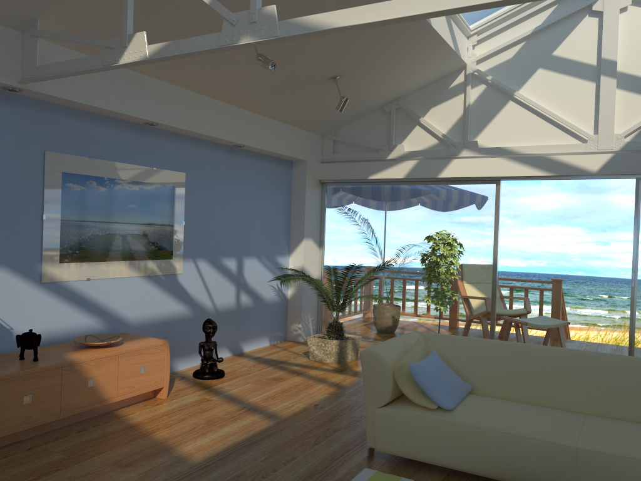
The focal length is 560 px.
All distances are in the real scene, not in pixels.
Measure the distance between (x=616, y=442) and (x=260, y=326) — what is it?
4.18 m

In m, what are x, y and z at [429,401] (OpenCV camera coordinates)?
(0.63, 0.92, 3.18)

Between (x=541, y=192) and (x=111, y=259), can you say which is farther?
(x=541, y=192)

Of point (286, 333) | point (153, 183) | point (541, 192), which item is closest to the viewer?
point (153, 183)

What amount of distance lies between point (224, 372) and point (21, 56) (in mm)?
3016

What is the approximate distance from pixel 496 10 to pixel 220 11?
159 inches

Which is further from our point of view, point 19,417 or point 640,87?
point 640,87

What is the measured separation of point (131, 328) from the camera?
4.68 metres

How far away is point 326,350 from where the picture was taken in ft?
18.7

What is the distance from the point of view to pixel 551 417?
10.2ft

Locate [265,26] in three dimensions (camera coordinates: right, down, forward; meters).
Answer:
(-0.26, -1.01, 2.63)

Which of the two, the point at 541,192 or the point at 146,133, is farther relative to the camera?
the point at 541,192

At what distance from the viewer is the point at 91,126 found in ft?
14.0

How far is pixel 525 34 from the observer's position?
229 inches

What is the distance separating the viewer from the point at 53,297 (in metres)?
4.04

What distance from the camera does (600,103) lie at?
5.46 metres

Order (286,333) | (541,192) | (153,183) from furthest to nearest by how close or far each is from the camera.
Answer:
1. (541,192)
2. (286,333)
3. (153,183)

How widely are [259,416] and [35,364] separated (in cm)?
153

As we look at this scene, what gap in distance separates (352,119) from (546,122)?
2206 millimetres

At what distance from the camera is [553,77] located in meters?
5.73

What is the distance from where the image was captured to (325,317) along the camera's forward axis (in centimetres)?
705

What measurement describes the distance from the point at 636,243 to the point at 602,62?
1801mm

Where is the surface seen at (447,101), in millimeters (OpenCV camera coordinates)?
(1439, -1574, 6272)
